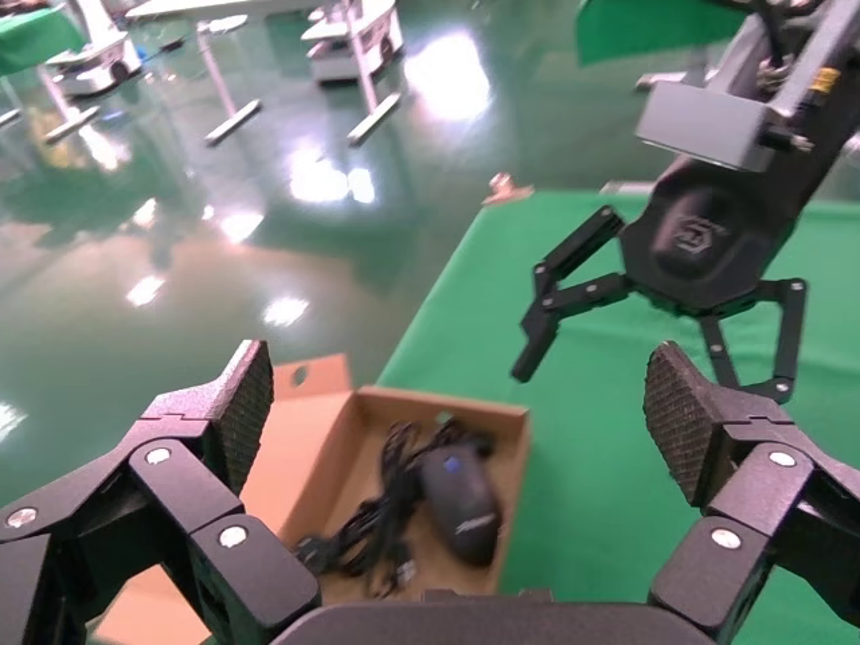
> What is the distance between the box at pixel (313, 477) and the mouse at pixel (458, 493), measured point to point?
5.7 inches
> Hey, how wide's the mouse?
2.2 inches
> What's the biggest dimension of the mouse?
4.2 inches
